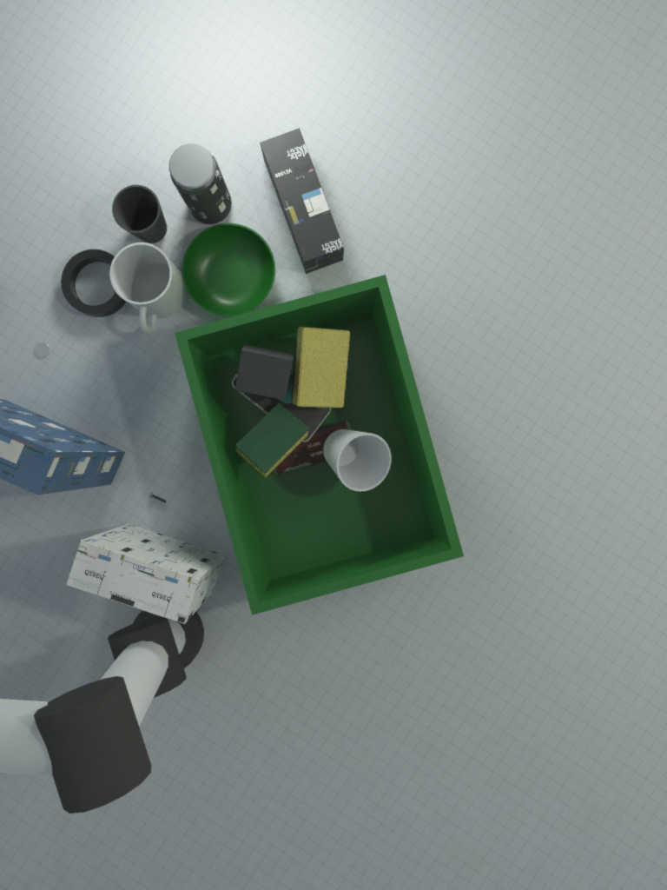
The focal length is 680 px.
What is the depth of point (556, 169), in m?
1.110
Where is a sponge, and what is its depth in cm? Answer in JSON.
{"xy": [320, 367], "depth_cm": 96.6}
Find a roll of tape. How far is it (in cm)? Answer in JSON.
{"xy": [71, 279], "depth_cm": 109.1}
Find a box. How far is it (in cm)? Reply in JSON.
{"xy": [146, 571], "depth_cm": 89.3}
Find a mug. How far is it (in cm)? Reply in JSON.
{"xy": [147, 282], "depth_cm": 110.4}
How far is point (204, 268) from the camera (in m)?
1.101
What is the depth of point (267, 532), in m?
1.100
